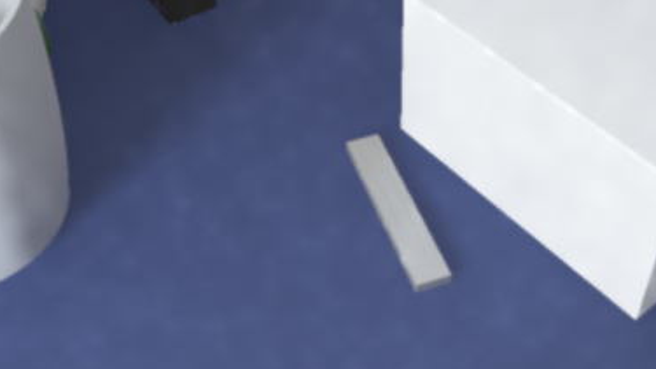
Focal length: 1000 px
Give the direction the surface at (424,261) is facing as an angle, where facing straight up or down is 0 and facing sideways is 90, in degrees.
0 deg
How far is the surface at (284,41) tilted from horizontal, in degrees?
0 deg
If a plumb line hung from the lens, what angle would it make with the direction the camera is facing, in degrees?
42 deg
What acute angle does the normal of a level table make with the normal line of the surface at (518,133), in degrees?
90 deg
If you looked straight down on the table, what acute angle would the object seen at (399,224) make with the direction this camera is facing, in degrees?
16 deg
